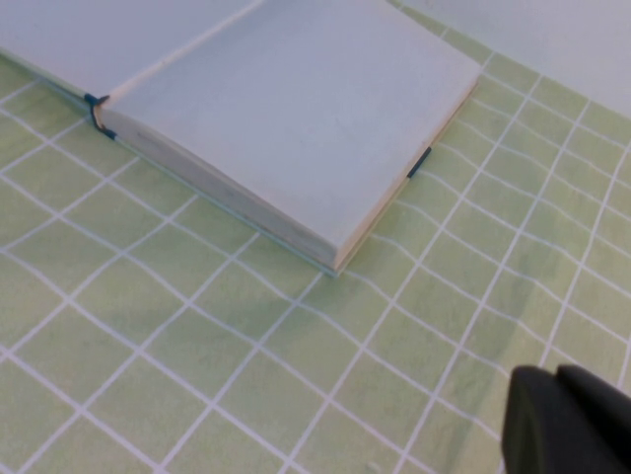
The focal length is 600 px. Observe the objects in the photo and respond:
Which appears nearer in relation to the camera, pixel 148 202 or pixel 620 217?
pixel 148 202

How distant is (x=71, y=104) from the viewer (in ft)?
1.326

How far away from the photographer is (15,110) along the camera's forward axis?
390 mm

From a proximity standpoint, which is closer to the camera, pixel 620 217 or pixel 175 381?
pixel 175 381

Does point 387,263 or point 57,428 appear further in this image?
point 387,263

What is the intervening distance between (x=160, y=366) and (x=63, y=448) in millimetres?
57

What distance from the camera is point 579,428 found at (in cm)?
9.2

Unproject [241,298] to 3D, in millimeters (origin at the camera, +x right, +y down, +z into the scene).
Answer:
(-42, 28, 345)

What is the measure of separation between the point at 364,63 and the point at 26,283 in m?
0.295

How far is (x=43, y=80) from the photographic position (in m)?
0.410

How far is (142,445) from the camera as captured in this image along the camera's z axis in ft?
0.934

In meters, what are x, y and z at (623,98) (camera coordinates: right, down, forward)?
(0.288, -0.141, 0.560)

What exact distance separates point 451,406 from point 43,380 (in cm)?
21.4

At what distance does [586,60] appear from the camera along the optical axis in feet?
1.823

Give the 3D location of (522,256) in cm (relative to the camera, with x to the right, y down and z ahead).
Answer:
(14.6, 0.4, 42.3)

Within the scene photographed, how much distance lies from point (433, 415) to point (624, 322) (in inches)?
6.60

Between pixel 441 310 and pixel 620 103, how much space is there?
12.97 inches

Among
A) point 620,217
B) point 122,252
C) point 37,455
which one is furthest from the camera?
point 620,217

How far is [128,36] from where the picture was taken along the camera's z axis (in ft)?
1.394

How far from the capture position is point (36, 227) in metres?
0.341

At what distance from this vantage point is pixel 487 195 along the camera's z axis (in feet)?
1.492

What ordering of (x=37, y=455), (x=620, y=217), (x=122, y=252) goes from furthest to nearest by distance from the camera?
1. (x=620, y=217)
2. (x=122, y=252)
3. (x=37, y=455)

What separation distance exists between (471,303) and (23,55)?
33.1 cm
